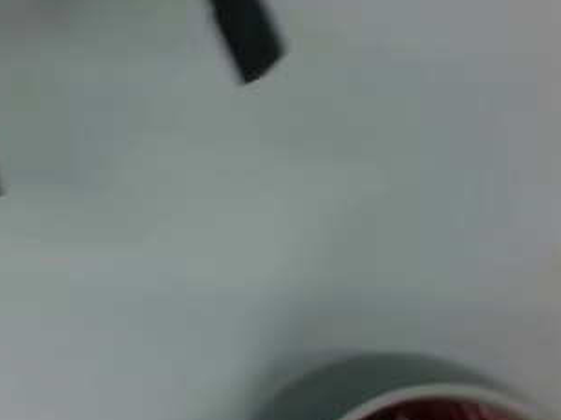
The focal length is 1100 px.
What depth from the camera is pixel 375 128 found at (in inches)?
13.12

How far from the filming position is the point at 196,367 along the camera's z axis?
0.318 metres

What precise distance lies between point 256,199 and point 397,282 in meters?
0.048

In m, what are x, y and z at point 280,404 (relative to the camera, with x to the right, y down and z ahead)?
(0.000, 0.055, 0.316)

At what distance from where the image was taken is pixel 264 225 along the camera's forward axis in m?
0.326

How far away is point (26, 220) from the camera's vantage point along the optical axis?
1.043 ft

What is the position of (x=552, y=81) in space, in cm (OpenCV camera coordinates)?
(8.1, -3.9, 34.1)

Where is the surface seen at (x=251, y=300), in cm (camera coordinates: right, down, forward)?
(-0.8, 2.6, 32.2)

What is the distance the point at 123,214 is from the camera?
1.054 ft

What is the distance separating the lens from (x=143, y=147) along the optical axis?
0.325 metres

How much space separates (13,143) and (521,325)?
0.518ft

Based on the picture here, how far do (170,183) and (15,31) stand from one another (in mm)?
65

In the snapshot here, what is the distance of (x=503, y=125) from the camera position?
0.338m

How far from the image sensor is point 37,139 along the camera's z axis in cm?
32.2

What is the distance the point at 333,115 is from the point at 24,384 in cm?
12.0

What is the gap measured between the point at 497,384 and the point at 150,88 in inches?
5.25

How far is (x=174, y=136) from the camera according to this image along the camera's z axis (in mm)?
326

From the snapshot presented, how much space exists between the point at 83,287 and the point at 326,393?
0.076 metres
